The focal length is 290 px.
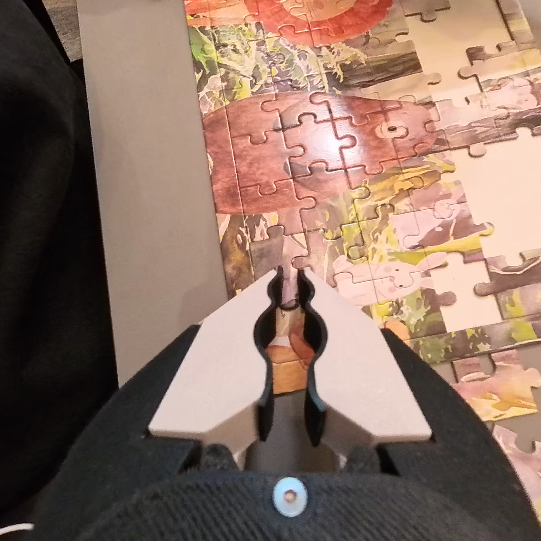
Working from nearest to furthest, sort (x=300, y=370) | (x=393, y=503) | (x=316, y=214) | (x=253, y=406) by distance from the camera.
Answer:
(x=393, y=503) < (x=253, y=406) < (x=300, y=370) < (x=316, y=214)

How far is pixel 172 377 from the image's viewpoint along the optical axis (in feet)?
0.251

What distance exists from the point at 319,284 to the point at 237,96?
14.3 centimetres

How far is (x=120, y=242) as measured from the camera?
174mm

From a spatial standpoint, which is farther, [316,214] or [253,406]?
[316,214]

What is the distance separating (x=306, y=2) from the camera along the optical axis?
21.1 cm

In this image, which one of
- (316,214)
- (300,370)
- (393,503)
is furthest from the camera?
(316,214)

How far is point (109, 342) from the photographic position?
17.0cm

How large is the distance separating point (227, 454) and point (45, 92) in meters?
0.195

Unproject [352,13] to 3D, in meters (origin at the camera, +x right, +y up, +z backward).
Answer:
(0.056, 0.168, -0.205)

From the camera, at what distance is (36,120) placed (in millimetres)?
160

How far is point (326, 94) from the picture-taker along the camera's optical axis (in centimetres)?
19.0

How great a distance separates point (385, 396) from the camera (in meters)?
0.067

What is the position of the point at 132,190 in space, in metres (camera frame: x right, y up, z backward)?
(-0.079, 0.045, -0.183)

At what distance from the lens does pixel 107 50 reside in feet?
0.700

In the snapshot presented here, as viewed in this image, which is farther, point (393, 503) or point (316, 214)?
point (316, 214)

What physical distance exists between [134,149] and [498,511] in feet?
0.727

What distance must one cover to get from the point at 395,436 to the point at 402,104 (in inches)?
7.63

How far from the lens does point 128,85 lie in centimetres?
20.4

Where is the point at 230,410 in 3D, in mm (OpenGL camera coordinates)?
(-9, -33, -66)

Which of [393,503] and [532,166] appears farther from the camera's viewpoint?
[532,166]

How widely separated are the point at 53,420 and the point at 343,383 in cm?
17.2

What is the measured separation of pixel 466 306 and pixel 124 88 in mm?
244
